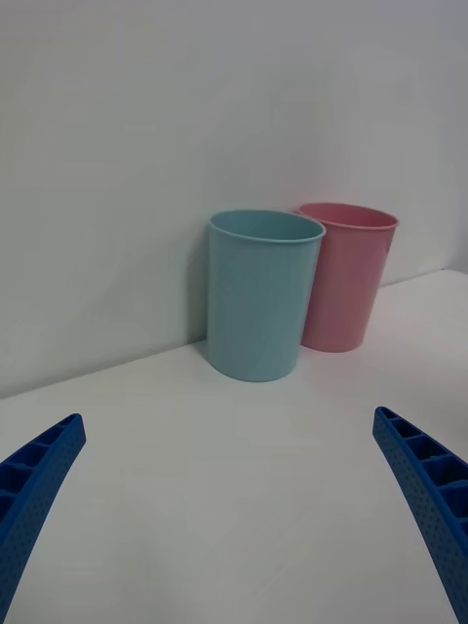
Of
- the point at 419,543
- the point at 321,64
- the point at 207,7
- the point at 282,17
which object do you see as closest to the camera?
the point at 419,543

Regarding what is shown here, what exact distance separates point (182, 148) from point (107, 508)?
0.437m

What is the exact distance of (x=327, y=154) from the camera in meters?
0.655

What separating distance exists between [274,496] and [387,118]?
0.674 metres

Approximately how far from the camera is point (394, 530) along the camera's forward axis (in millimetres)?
361

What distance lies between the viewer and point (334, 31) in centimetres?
56.4

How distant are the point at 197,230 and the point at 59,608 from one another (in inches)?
18.07

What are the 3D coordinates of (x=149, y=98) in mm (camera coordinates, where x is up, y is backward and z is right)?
(261, -461, -101)

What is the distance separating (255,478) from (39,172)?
0.416 m

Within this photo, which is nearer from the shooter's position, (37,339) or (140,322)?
(37,339)

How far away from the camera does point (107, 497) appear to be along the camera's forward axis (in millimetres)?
385

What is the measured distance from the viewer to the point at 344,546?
345 mm

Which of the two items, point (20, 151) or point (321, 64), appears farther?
point (321, 64)

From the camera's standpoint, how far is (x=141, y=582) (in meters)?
0.311

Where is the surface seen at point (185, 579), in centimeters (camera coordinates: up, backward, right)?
(-22.0, -31.4, -3.9)

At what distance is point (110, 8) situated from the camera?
1.323 ft

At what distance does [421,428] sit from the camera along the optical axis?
1.617 ft

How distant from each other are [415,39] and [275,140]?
13.11 inches

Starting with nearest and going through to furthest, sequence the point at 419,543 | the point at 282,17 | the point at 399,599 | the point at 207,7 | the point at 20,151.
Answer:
1. the point at 399,599
2. the point at 419,543
3. the point at 20,151
4. the point at 207,7
5. the point at 282,17

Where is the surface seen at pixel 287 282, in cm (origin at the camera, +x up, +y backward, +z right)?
(4.2, -50.2, 7.1)

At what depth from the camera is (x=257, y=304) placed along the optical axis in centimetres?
51.2

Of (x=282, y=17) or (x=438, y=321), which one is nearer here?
(x=282, y=17)

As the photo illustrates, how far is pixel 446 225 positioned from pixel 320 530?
892mm
